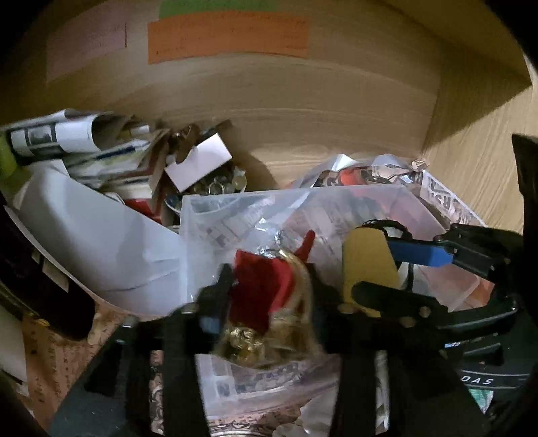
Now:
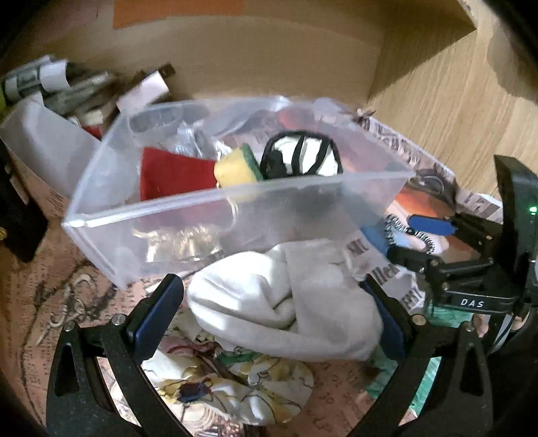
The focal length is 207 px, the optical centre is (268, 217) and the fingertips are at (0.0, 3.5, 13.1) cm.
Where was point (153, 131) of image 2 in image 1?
[217, 210]
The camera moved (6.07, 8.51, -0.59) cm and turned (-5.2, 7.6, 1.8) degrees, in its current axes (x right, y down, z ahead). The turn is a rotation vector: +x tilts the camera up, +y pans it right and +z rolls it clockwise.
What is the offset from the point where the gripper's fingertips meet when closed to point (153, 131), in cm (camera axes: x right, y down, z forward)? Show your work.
In image 1: (217, 210)
Lens distortion: too large to triangulate
Estimated depth ≈ 18.9 cm
Right of the camera ≈ -12.7 cm
Down from the camera ≈ -9.5 cm
From the fingertips = (right, down, depth) − fingertips = (-12.7, -9.5, 18.9) − (0.0, 3.5, 13.1) = (-12.7, -13.0, 5.8) cm
Would closing now pinch that exact spot? no
